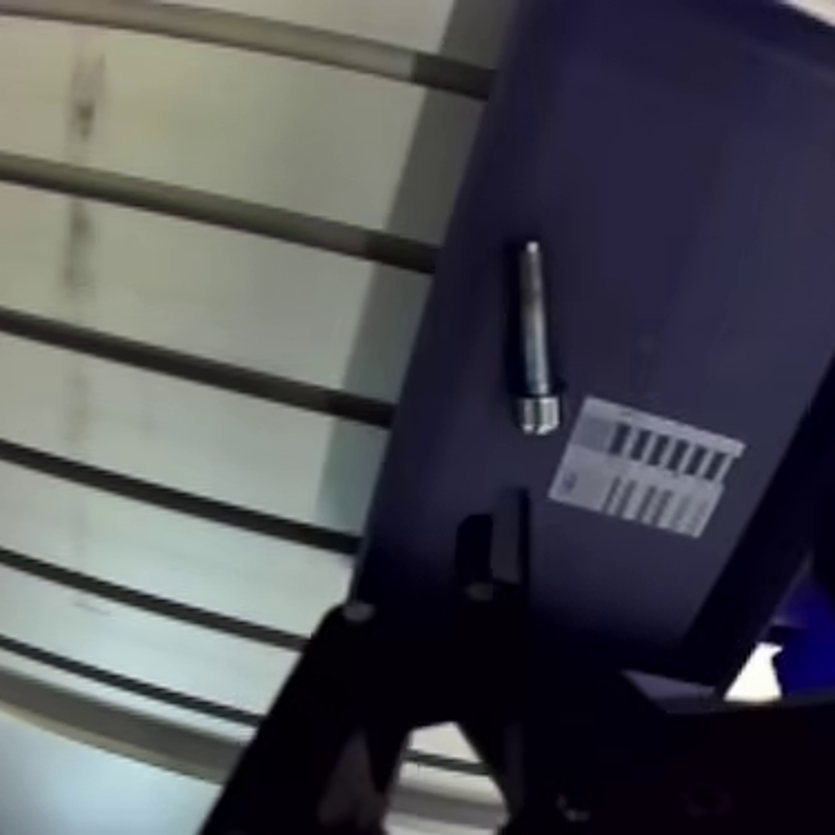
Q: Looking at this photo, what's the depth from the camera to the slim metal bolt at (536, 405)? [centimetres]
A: Approximately 22.4 centimetres.
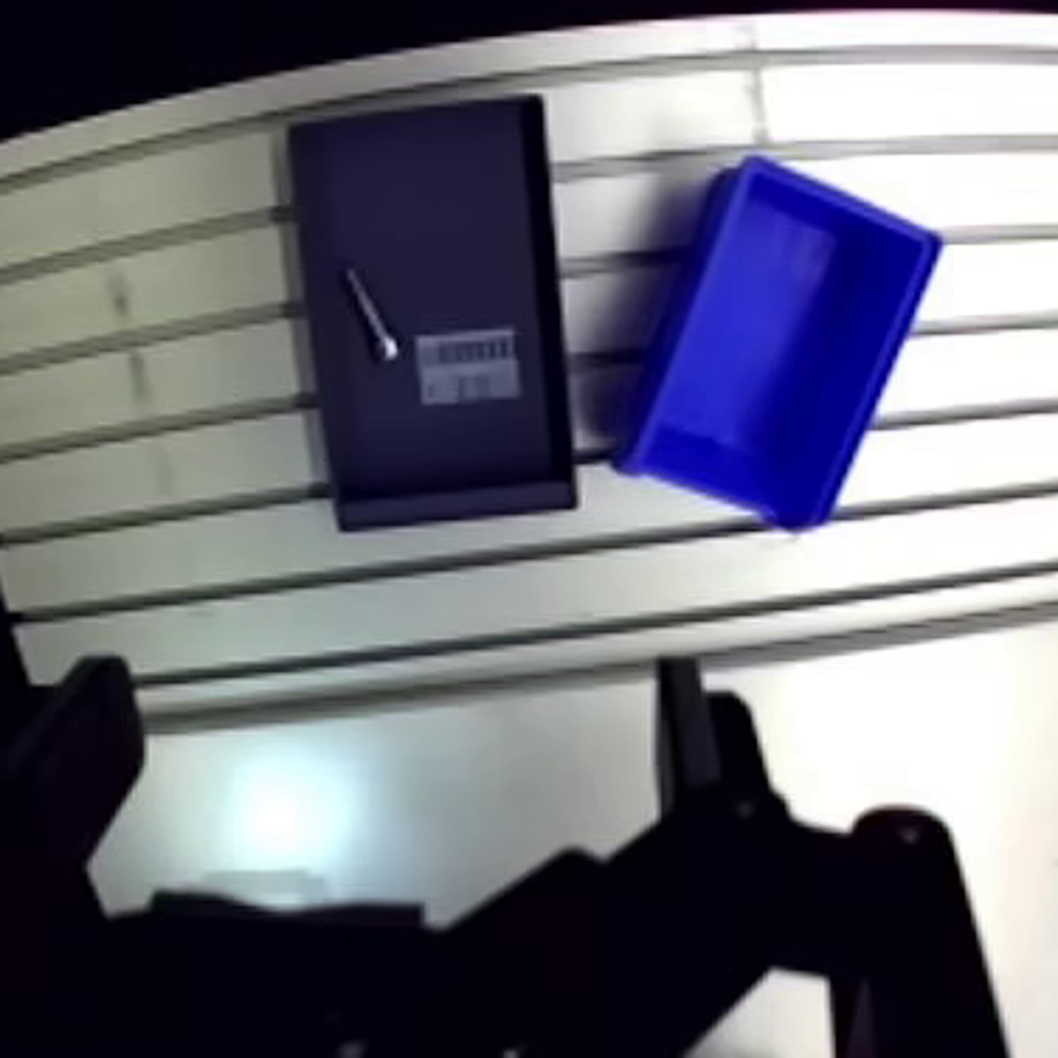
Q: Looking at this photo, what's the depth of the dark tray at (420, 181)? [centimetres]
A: Approximately 51.1 centimetres.
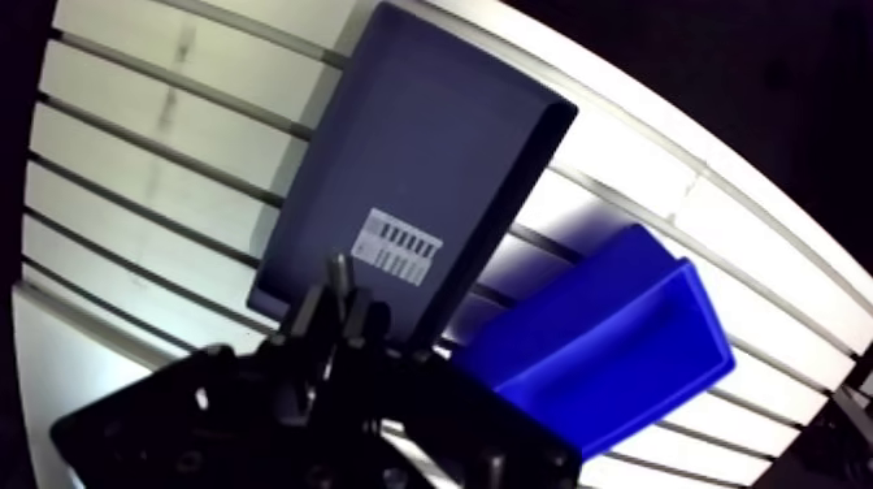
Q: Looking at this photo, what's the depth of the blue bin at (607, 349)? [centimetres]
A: Approximately 36.3 centimetres.
